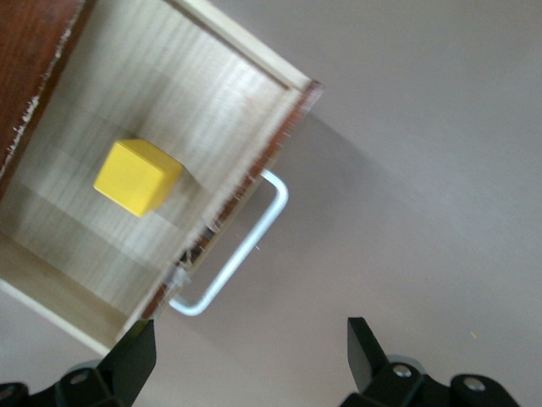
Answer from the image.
(1) What distance is there between the point at column 417, row 244 and the block @ column 135, row 178, in inches?
Solution: 13.6 inches
(2) Please tell me the depth of the handle @ column 241, row 250 as seen from the camera. (in inches)
Solution: 12.6 inches
(3) What's the camera's distance to the block @ column 135, row 178, in inches?
Solution: 10.9 inches
(4) When you look at this picture and think about how far things are from the camera, which would you say is nearer, the point at column 518, row 371 or the point at column 163, row 256?
Solution: the point at column 163, row 256
